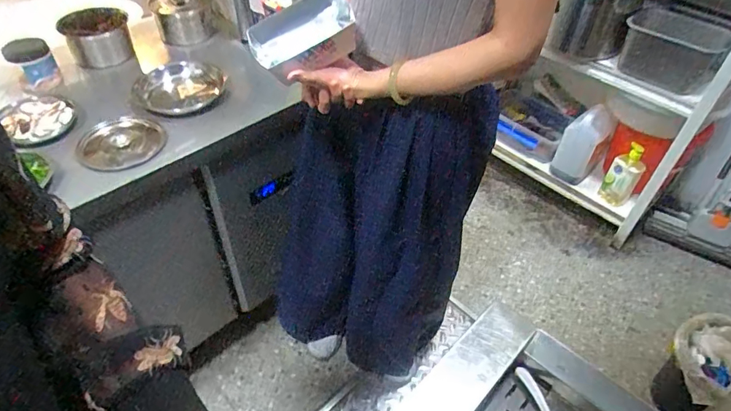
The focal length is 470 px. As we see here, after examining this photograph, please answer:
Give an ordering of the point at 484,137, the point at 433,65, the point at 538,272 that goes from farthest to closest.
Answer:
the point at 538,272
the point at 484,137
the point at 433,65

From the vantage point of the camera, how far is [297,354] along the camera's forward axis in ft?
4.611

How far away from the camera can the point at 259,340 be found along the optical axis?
141.4 cm

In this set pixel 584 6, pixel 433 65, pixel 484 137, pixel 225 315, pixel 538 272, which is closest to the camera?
pixel 433 65

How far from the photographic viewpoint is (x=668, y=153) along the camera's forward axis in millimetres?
1531

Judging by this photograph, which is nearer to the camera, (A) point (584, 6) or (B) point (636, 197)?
(A) point (584, 6)

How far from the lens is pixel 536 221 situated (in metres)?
1.803

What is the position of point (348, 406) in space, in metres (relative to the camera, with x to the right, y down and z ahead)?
(-0.047, 0.560, 1.311)

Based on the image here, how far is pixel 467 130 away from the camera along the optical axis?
2.807 feet

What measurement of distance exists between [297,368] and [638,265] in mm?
1237

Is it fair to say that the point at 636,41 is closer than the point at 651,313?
Yes

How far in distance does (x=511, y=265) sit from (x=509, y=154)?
17.93 inches

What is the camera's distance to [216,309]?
125.3cm

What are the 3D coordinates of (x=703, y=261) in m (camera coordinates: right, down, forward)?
(1.232, 0.203, 1.717)

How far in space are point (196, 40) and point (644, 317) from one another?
157.0 cm

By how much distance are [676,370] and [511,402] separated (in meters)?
0.883

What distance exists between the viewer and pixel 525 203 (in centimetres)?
186.6

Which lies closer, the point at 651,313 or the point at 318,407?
the point at 318,407

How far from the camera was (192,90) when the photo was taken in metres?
1.039

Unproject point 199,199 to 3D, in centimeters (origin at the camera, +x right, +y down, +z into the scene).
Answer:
(-35.7, -1.4, 101.1)

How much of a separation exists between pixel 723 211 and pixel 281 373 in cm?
162.3

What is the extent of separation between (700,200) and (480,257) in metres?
0.868

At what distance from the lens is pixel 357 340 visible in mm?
1360
